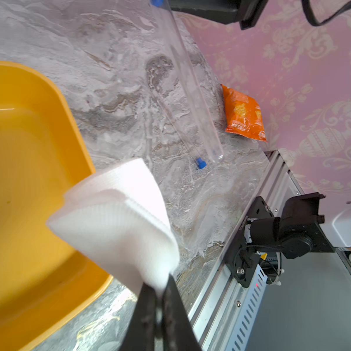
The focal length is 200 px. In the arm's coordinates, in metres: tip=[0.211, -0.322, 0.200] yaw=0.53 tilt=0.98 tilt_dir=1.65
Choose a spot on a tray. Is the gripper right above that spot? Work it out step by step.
Tray: at (2, 182)
Where the gripper would land: (77, 267)
Offset right in the image: about -0.093 m
Offset up in the image: about 0.086 m
Image right, in the arm's axes = (cos(yaw), sin(yaw)) = (cos(0.53), sin(0.53)) = (0.863, 0.506)
Image up, in the arm's axes = (-sin(yaw), cos(yaw)) = (-0.506, 0.863)
Move = offset right * image right + offset up * image up = -0.093 * (0.863, 0.506) + 0.086 * (-0.506, 0.863) = (-0.124, 0.027) m
Goal = tip + move = (0.211, -0.322) + (-0.124, 0.027) = (0.087, -0.295) m
Length of the move = sqrt((-0.124)^2 + 0.027^2) = 0.127 m
Lined up (within 0.02 m)? 0.127 >= 0.02, so no
